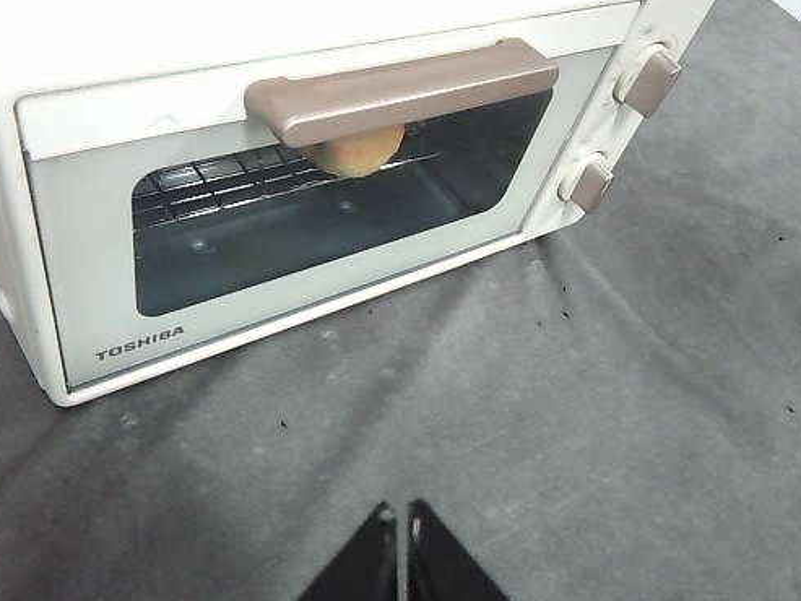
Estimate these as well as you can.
Input: My fingers vs the handle at pixel x=306, y=111: how far apart, left to right (cm)? No need to be exact. Tell me briefly.
Output: Best guess: 3 cm left.
